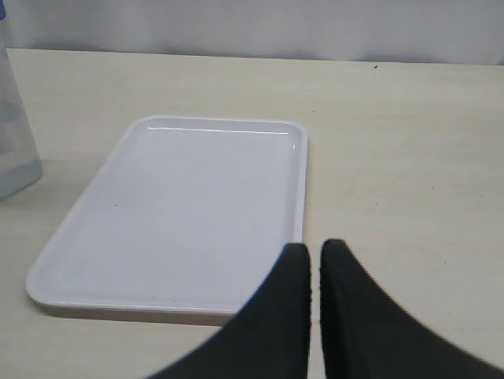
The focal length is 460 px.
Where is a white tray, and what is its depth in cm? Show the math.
Position in the image: (189, 213)
Opposite edges: (72, 210), (302, 220)
Apparent size = √((302 − 72)² + (220 − 210)²) = 230 px
Actual size ≈ 20.1 cm
Distance = focal length × actual size / apparent size = 460 × 20.1 / 230 = 40.2 cm
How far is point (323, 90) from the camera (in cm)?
63.6
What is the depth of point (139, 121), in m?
0.53
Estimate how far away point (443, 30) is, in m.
0.69
